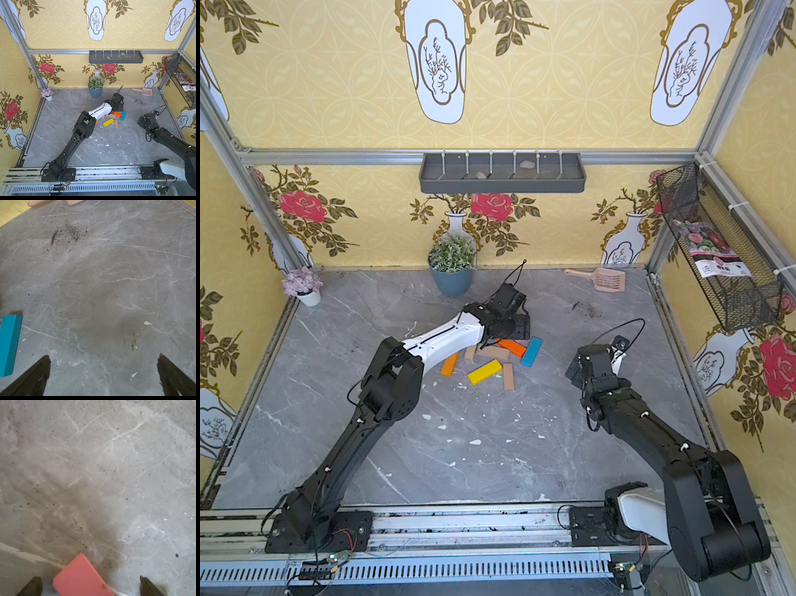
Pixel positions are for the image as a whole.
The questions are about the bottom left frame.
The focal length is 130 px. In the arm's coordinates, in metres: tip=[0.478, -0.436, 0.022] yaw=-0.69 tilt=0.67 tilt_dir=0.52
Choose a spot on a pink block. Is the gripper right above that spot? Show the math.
Pink block: at (88, 593)
Where the gripper would land: (88, 584)
Error right in the image ≈ -0.002 m
Error up in the image ≈ -0.002 m
Image right, in the arm's axes = (cos(yaw), sin(yaw)) = (cos(-0.69), sin(-0.69)) = (0.771, -0.637)
Image up, in the arm's axes = (-sin(yaw), cos(yaw)) = (0.637, 0.771)
Move = error right × image right + error up × image up = -0.002 × (0.771, -0.637) + (-0.002) × (0.637, 0.771) = (-0.003, 0.000) m
New position = tip + move = (0.478, -0.436) + (-0.003, 0.000) = (0.475, -0.436) m
Distance to move = √((-0.003)² + 0.000²) = 0.003 m
Lined up (within 0.02 m)? 0.003 < 0.02, so yes
